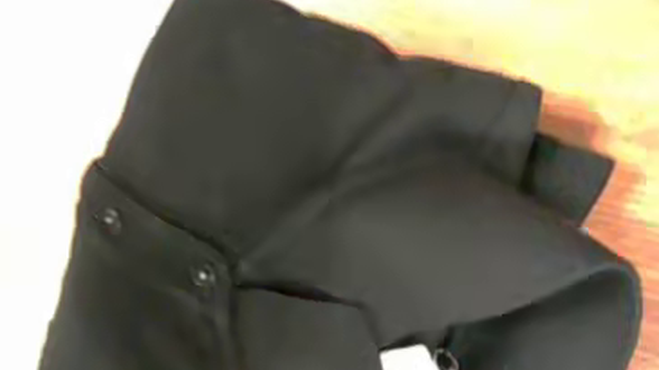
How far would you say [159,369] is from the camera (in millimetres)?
243

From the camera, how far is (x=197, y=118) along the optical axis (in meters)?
0.236

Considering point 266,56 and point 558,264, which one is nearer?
point 558,264

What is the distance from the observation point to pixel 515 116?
0.653 feet

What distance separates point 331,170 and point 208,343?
0.297ft

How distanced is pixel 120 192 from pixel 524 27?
6.92 inches

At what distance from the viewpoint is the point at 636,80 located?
0.215m

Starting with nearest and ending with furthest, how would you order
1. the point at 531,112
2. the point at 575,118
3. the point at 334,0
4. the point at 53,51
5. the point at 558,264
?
the point at 558,264 < the point at 531,112 < the point at 575,118 < the point at 334,0 < the point at 53,51

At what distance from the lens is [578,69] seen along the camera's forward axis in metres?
0.222

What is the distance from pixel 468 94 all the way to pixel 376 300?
0.251ft

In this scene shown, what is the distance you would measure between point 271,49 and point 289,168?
0.156ft

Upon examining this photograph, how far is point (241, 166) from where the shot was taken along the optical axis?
22.8cm

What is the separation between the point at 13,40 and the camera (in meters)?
0.332

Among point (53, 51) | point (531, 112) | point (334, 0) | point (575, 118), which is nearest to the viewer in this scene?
point (531, 112)

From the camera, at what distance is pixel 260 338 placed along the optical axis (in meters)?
0.227

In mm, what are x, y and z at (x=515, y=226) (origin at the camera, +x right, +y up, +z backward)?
(54, -12, -175)

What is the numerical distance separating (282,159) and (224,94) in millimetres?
38

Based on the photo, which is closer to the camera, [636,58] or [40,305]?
[636,58]

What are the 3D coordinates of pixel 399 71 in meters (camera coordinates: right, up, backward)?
(0.024, 0.040, -0.210)

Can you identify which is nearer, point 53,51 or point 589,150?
point 589,150

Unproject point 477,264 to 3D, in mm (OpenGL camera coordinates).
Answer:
(44, -24, -177)

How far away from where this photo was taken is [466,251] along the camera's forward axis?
0.179 metres

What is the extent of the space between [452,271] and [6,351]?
28.4 cm
